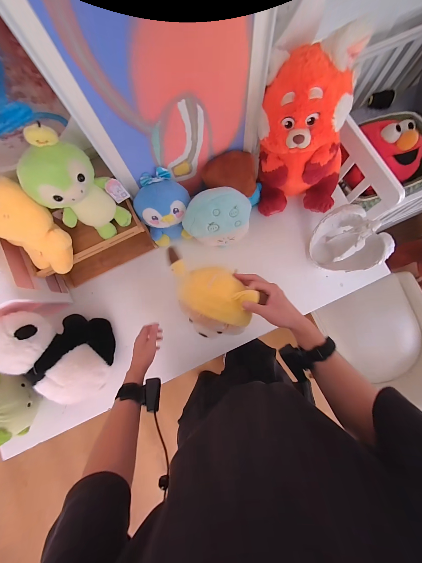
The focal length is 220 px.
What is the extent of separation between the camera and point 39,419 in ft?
2.086

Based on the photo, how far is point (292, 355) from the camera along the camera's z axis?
0.417 m

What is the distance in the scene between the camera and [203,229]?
623 millimetres

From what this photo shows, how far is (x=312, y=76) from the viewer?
1.421 ft

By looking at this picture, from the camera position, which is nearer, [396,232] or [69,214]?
[69,214]

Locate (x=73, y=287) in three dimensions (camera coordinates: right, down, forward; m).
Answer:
(-0.461, 0.021, 0.725)

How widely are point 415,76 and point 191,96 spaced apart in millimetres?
1234

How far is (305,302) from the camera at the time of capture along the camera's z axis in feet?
2.549

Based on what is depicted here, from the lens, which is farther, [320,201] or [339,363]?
[320,201]

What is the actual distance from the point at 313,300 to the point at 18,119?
890 mm

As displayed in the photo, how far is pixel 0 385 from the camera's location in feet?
1.895

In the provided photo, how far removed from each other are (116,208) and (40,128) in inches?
8.64

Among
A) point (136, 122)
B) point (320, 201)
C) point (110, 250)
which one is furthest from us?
point (110, 250)

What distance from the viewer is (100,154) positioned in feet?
1.552

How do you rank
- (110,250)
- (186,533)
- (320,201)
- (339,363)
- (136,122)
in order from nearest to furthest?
(186,533), (339,363), (136,122), (320,201), (110,250)

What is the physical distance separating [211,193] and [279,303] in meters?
0.334

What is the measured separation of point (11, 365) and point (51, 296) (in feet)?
0.635

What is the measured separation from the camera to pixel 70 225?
52.8cm

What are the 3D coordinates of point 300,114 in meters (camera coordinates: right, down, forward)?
(0.201, -0.374, 0.483)

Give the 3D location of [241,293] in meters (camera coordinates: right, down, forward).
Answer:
(0.061, 0.023, 0.431)

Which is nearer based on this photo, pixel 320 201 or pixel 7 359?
pixel 7 359

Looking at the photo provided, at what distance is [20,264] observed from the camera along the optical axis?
1.940 ft

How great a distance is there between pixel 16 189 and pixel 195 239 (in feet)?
1.469
